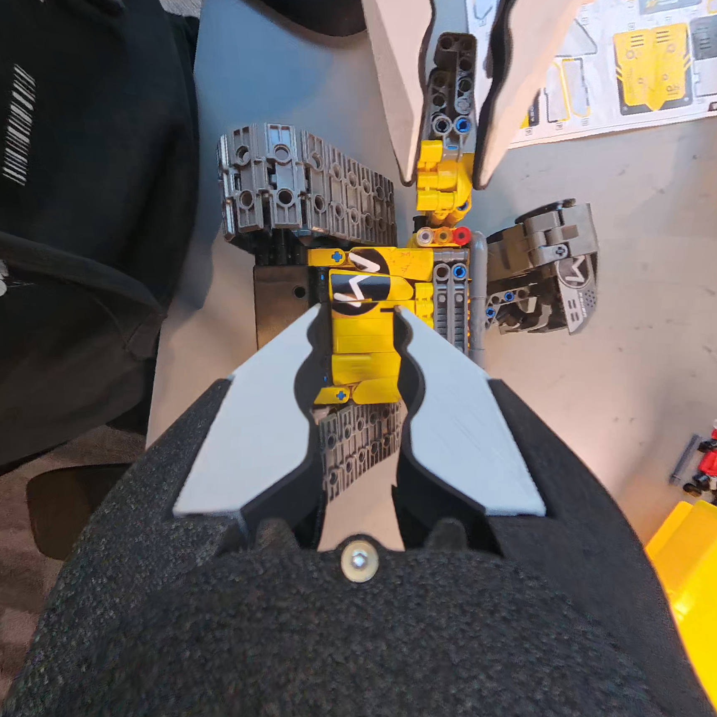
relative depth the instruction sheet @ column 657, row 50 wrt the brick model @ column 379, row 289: 6.7 centimeters
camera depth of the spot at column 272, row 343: 10.9 centimeters
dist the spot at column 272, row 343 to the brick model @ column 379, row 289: 6.2 centimeters
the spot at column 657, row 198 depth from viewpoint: 23.3 centimeters
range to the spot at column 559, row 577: 5.5 centimeters
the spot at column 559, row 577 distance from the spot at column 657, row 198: 29.7 centimeters
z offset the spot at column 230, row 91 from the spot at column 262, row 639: 18.6 centimeters
